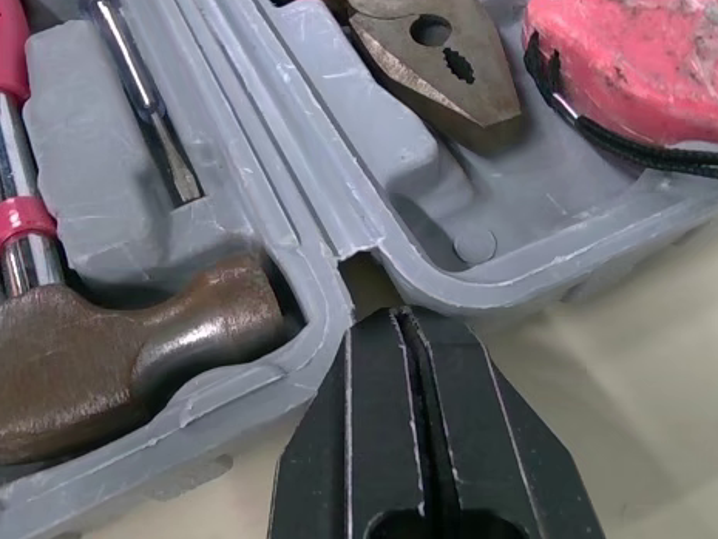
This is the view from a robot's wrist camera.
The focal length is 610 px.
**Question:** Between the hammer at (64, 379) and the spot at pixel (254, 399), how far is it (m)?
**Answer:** roughly 0.030 meters

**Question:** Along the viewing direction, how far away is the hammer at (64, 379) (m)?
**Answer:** roughly 0.092 meters

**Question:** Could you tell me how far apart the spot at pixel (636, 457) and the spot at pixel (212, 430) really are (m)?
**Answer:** roughly 0.070 meters

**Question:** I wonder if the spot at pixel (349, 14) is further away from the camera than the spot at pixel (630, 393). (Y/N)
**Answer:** Y

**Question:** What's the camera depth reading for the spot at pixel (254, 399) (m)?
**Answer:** roughly 0.091 meters

